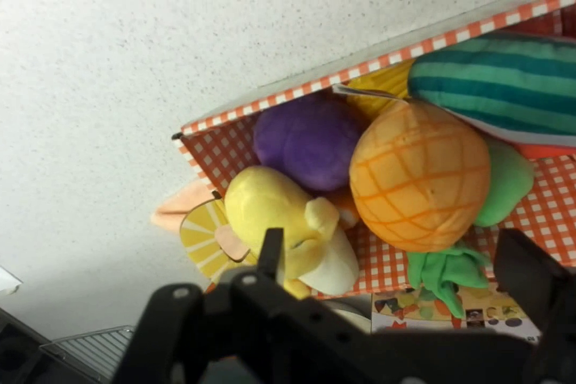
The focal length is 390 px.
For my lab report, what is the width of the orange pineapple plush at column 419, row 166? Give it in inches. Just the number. 3.1
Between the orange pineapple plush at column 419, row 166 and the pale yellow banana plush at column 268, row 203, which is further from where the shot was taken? pale yellow banana plush
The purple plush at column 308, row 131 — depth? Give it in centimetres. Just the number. 25.6
